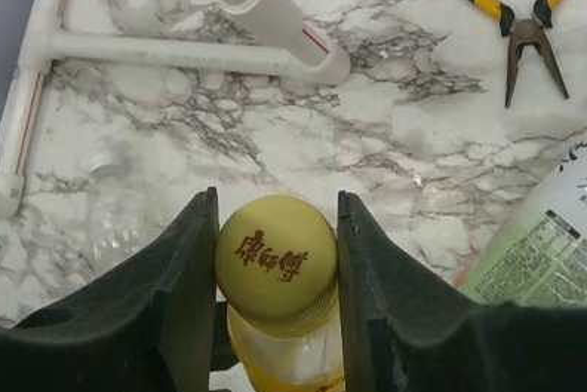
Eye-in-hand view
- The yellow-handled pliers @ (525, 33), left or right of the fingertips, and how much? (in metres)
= right: 0.174
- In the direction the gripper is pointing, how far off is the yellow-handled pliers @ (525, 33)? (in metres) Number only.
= 0.262
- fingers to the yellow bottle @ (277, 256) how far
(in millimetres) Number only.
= 18
